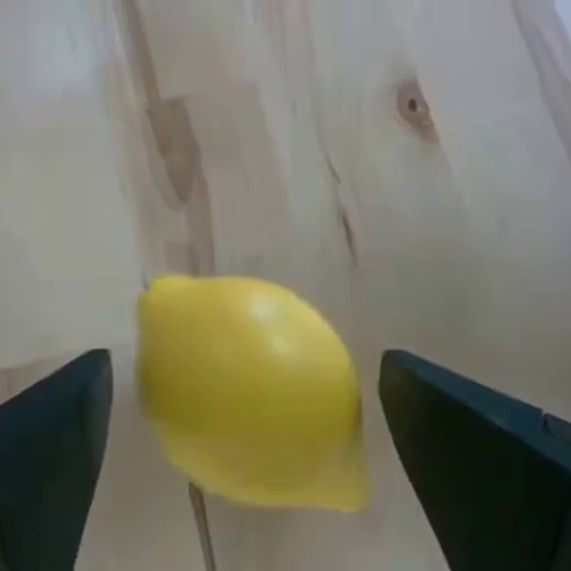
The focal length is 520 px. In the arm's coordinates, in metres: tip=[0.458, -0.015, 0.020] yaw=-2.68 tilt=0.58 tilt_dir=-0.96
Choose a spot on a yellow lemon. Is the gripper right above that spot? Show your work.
Yellow lemon: pixel (254, 394)
Going straight down, the gripper lands at: (262, 372)
Error right in the image ~ -0.001 m
Error up in the image ~ -0.005 m
Image right, in the arm's axes = (cos(yaw), sin(yaw)) = (cos(-2.68), sin(-2.68)) = (-0.895, -0.445)
Image up, in the arm's axes = (-sin(yaw), cos(yaw)) = (0.445, -0.895)
Move = error right * image right + error up * image up = -0.001 * (-0.895, -0.445) + (-0.005) * (0.445, -0.895) = (-0.001, 0.005) m
New position = tip + move = (0.458, -0.015) + (-0.001, 0.005) = (0.457, -0.010) m
Distance to move = sqrt((-0.001)**2 + 0.005**2) = 0.005 m
Lined up (within 0.02 m)? 0.005 < 0.02, so yes
